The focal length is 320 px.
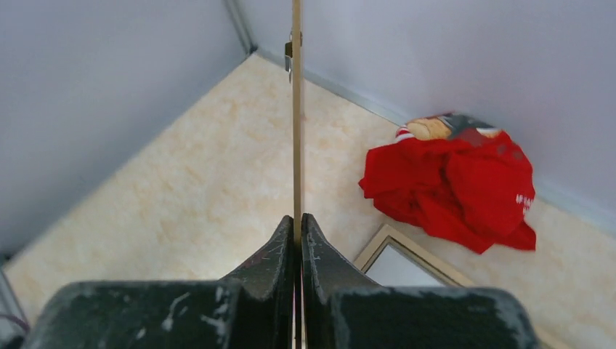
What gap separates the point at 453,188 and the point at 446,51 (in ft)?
0.666

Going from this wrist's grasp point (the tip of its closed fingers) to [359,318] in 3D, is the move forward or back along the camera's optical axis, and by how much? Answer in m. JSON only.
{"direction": "back", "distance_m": 0.118}

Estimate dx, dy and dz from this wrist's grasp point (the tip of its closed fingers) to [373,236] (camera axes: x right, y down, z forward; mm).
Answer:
(110, 78, 365)

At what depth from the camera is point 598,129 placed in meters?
0.395

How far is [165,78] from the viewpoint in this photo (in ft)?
2.350

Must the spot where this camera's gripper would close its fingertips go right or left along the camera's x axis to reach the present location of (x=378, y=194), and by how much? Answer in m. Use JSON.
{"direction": "right", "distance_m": 0.114}

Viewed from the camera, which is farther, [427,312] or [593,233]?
[593,233]

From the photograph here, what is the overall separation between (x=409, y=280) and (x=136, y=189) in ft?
1.810

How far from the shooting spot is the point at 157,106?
737mm

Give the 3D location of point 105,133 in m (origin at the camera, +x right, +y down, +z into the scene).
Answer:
(-0.442, -0.094, 0.679)

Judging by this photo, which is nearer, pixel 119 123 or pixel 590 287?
pixel 590 287

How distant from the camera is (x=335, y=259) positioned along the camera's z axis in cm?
9.1

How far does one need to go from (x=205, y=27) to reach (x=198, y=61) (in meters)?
0.078

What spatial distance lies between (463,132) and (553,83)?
131mm

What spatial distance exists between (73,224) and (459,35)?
0.772 m

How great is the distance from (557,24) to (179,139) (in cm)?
66.9

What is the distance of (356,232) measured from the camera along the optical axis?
522 mm

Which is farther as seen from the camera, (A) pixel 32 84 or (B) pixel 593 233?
(A) pixel 32 84

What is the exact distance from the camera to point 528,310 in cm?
42.6

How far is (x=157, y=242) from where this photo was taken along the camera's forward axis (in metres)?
0.577

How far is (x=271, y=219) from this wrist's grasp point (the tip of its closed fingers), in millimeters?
417

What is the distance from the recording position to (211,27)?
0.734 meters

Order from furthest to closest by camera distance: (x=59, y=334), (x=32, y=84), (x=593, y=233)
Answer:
(x=32, y=84)
(x=593, y=233)
(x=59, y=334)

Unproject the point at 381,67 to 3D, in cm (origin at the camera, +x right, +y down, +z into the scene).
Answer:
(13.5, -20.1, 57.8)

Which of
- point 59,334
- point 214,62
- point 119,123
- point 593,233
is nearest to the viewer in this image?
point 59,334

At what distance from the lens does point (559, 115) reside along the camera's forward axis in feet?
1.362

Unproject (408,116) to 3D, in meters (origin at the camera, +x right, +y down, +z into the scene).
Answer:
(0.197, -0.118, 0.617)
